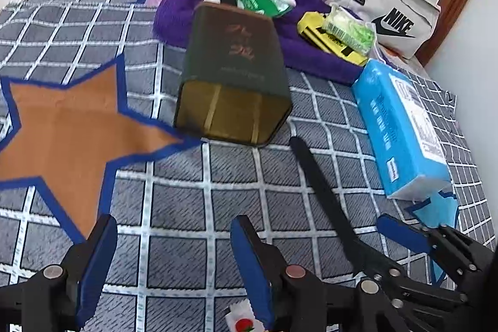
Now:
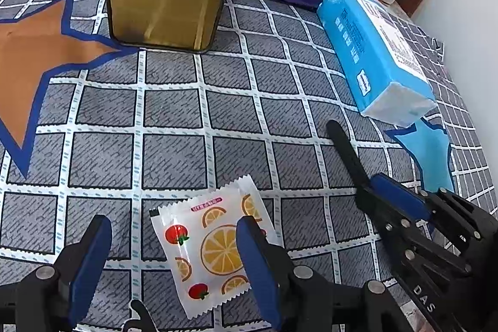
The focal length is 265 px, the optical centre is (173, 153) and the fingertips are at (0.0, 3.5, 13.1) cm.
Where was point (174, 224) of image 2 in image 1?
[242, 318]
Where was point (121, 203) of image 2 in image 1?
[196, 301]
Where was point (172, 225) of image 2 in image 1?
[240, 319]
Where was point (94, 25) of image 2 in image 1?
[153, 106]
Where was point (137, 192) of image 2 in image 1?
[210, 291]
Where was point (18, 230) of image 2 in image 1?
[97, 324]
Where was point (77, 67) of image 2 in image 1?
[142, 159]
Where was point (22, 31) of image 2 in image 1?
[73, 102]
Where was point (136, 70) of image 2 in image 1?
[201, 167]
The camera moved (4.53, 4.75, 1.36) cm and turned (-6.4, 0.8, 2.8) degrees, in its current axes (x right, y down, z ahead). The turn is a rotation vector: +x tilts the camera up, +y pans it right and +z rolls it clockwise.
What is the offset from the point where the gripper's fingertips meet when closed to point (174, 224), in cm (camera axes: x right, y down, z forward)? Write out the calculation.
Same point in image 1: (242, 318)
Lens distortion: too large to triangulate
Estimated depth ≈ 13.5 cm
Right of the camera = (x - centre x) * depth / focal length = (174 - 173) * 13.5 / 265 = 0.1 cm
Down from the camera = (y - centre y) * depth / focal length = (224 - 153) * 13.5 / 265 = 3.6 cm
From the fingertips = (right, down, depth) - fingertips = (0.1, 3.6, 13.5) - (0.0, 3.5, 13.1) = (0.1, 0.1, 0.4) cm
Would closing now pinch that exact spot? yes
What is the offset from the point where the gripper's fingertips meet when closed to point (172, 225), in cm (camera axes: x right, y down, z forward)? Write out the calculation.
Same point in image 1: (240, 319)
Lens distortion: too large to triangulate
Estimated depth ≈ 13.5 cm
Right of the camera = (x - centre x) * depth / focal length = (172 - 173) * 13.5 / 265 = -0.1 cm
Down from the camera = (y - centre y) * depth / focal length = (225 - 153) * 13.5 / 265 = 3.7 cm
From the fingertips = (right, down, depth) - fingertips = (-0.1, 3.7, 13.5) - (0.0, 3.5, 13.1) = (-0.1, 0.2, 0.4) cm
Would closing now pinch that exact spot? yes
